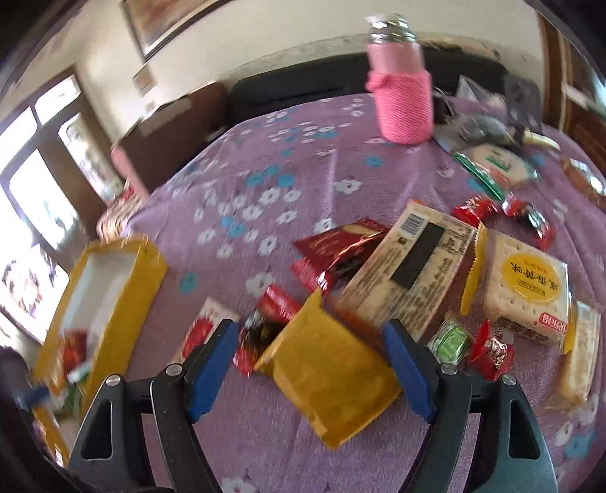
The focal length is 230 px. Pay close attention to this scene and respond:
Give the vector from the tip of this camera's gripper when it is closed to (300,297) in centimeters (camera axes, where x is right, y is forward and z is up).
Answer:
(-0.7, 3.9, 1.0)

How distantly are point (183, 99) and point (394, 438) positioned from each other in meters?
1.740

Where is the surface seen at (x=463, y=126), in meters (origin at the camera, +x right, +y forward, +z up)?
(0.210, 0.227, 0.182)

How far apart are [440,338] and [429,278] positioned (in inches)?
1.61

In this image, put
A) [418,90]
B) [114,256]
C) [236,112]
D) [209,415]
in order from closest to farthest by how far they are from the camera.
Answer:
1. [209,415]
2. [418,90]
3. [114,256]
4. [236,112]

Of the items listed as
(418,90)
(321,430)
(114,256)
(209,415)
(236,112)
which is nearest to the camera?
(321,430)

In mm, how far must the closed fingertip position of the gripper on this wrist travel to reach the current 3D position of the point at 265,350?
36

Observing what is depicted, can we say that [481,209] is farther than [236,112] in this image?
No

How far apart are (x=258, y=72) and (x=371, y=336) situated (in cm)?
183.3

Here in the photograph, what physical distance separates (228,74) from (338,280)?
1.934m

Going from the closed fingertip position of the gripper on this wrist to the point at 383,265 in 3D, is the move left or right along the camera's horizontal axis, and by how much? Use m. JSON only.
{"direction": "right", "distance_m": 0.046}

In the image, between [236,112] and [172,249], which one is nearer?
[172,249]

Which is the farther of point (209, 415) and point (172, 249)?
point (172, 249)

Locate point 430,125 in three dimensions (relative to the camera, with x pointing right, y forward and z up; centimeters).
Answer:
(16.1, 24.3, 18.0)

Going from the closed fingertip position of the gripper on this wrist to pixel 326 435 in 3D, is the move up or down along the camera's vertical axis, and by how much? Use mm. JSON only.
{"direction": "down", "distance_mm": 50}

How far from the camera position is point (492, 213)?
156mm

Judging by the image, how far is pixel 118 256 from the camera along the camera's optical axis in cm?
26.0

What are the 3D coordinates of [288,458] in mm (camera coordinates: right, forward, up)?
(-12, 100, -116)

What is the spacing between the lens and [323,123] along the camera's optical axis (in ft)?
1.257

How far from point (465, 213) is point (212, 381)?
0.212m

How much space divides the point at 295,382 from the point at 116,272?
31.3 centimetres

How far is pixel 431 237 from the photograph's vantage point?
0.482ft

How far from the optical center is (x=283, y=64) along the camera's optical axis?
116.2 centimetres

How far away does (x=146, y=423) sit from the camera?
0.405 ft

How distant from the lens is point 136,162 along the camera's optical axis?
3.039 ft

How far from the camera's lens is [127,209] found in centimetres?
154.6

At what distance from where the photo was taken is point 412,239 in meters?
0.151
